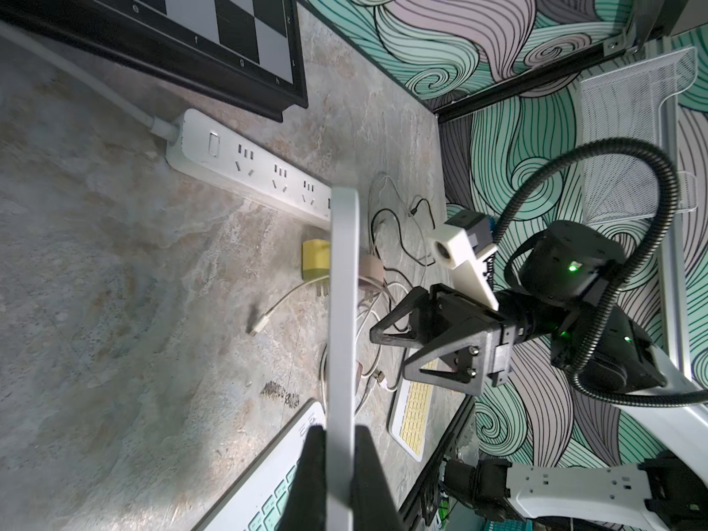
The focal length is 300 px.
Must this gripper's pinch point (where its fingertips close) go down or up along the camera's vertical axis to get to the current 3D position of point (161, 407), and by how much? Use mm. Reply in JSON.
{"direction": "down", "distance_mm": 49}

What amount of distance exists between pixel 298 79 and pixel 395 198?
0.293 metres

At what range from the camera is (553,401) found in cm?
78.1

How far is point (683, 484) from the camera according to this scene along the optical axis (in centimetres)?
39.6

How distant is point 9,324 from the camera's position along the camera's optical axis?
0.153m

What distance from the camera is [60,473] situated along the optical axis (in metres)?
0.167

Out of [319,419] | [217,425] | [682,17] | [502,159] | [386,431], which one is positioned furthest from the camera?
[502,159]

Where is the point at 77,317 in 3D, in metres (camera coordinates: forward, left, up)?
(0.179, 0.178, -0.031)

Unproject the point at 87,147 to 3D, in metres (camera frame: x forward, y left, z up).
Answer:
(0.191, 0.181, 0.075)

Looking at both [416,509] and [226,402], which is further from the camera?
[416,509]

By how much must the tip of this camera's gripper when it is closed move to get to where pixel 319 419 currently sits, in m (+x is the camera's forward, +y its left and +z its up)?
(0.252, 0.035, -0.118)

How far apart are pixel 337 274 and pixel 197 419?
232mm

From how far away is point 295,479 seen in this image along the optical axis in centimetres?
7.0

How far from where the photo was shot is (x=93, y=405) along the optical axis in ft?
0.600

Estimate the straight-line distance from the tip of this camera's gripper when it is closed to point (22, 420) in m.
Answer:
0.197

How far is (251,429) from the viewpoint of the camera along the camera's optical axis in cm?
27.6

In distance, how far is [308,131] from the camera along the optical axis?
0.382 meters

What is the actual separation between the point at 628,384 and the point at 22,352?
1.547ft

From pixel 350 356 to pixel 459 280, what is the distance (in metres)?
0.257

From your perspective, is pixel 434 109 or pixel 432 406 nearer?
pixel 432 406

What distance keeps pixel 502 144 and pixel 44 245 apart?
2.911 ft

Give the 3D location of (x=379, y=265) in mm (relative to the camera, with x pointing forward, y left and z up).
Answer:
(445, -36, -1)

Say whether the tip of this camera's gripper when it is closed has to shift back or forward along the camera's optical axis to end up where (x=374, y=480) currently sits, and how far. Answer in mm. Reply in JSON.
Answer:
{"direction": "back", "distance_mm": 24}

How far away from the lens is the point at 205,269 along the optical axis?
253 millimetres

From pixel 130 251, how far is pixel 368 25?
49.4 cm

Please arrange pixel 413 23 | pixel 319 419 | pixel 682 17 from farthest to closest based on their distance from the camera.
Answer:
pixel 682 17 > pixel 413 23 > pixel 319 419

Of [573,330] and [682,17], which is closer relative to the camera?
[573,330]
